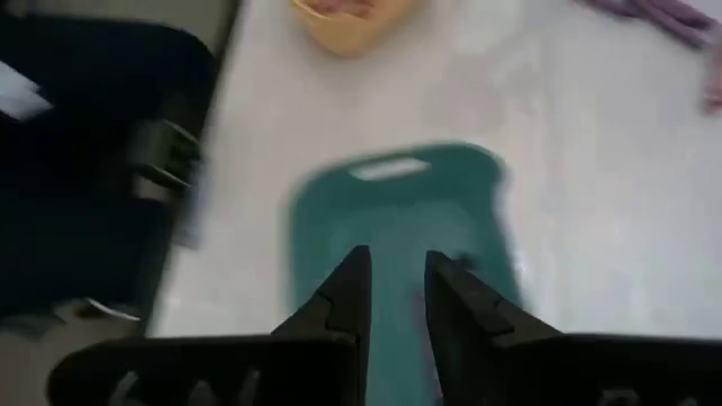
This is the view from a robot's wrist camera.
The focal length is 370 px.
Which is closer to the camera if you compare the point at column 451, row 191 and the point at column 519, row 95?
1) the point at column 519, row 95 2) the point at column 451, row 191
-> 2
Tell me how far into the scene the point at column 349, row 157 sits, measured from the camera.
1) 13.0 inches 2) 25.7 inches
-> 1
Please compute the straight-line distance between the point at column 45, row 80 and the point at column 15, row 249.
1) 2.6 inches 2) 9.5 inches 3) 5.0 inches 4) 1.4 inches
-> 2
How much distance separates the camera from the point at column 640, row 87?
1) 7.2 inches 2) 12.6 inches
-> 2
How far is the point at column 681, row 204 from the point at column 451, row 191?
1) 7.3 inches 2) 4.6 inches
-> 1
What is the direct line distance between the point at column 349, row 157 and the point at column 519, row 95?
1) 3.5 inches 2) 6.5 inches
-> 2
Which sits closer to the camera, the point at column 681, row 204 or the point at column 45, row 80, in this frame?
1) the point at column 45, row 80 2) the point at column 681, row 204
-> 2
